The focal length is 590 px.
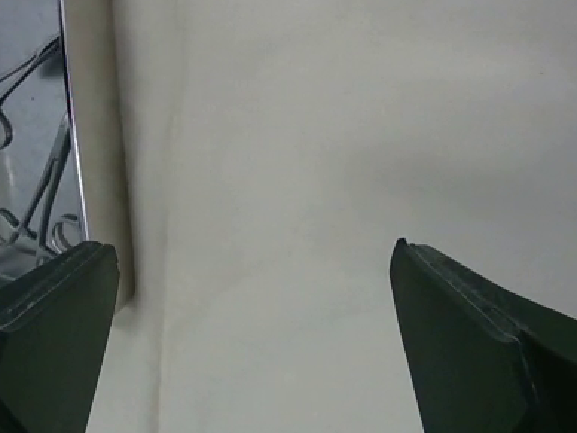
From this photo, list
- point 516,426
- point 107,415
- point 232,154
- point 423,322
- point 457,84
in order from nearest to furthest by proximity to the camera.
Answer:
point 516,426, point 423,322, point 457,84, point 232,154, point 107,415

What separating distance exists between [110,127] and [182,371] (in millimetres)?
159

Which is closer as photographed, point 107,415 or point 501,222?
point 501,222

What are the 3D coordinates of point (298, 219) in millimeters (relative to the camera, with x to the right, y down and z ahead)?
(5, 1, 299)

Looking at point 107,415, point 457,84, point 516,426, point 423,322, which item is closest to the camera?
point 516,426

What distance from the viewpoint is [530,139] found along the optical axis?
0.243m

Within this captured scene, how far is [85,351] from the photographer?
124 millimetres

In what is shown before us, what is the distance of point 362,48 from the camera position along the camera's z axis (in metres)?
0.255

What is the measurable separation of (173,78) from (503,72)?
15.9 cm

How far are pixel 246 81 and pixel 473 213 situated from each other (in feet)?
0.401

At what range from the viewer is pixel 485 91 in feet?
0.796

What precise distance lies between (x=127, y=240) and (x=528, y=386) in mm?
292

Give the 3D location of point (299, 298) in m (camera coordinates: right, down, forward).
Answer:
(0.006, 0.043, 0.316)

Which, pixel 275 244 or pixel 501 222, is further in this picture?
pixel 275 244

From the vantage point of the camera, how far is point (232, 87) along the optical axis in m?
0.286

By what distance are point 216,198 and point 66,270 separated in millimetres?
200

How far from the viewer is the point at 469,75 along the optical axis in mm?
243

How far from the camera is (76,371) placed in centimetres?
11.7

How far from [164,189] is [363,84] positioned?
0.130 metres

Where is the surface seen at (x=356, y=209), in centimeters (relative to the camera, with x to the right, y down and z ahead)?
(3.2, -0.4, 28.5)

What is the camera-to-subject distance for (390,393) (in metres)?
0.315

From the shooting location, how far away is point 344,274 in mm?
300

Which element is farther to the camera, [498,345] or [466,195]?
[466,195]
